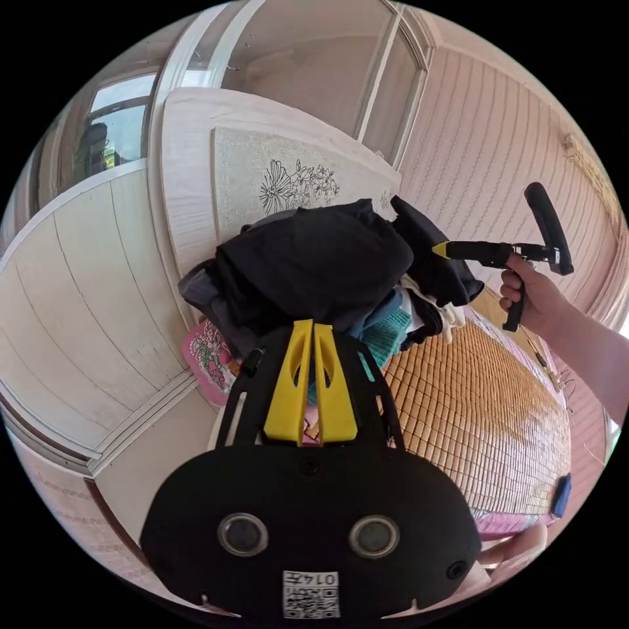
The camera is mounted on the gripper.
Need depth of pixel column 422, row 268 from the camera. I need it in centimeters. 44.0 cm
